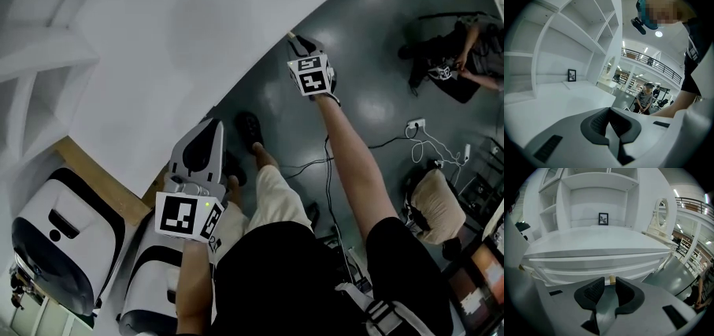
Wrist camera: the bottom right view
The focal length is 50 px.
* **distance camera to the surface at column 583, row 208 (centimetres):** 44.1
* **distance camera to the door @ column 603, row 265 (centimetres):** 11.1
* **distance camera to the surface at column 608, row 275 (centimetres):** 11.9
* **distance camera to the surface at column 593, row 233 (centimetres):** 18.6
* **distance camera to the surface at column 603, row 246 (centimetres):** 9.5
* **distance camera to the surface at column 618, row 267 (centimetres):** 12.5
